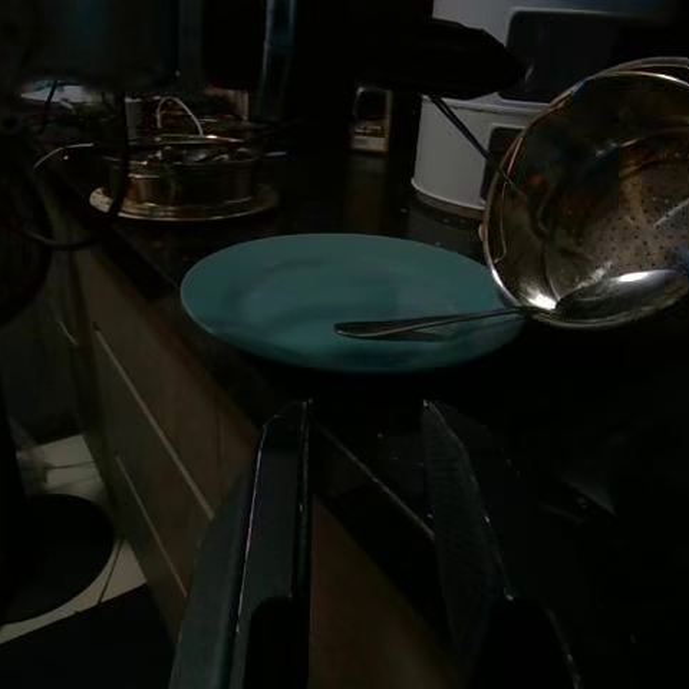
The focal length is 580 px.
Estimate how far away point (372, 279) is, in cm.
42.7
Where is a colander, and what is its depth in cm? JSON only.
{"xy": [640, 171], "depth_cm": 34.1}
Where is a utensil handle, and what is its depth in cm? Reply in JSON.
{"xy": [359, 329], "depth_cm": 34.1}
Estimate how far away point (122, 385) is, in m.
0.794
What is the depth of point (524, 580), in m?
0.067
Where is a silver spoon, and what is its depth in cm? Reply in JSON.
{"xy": [605, 297], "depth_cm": 32.8}
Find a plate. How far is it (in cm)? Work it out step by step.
Pixel: (273, 294)
Edge pixels: (184, 303), (501, 303)
Size in the image = 501 − 184 = 317 px
Physical size ≈ 19.9 cm
Distance = focal length × physical size ÷ size in the image = 580 × 19.9 ÷ 317 = 36.4 cm
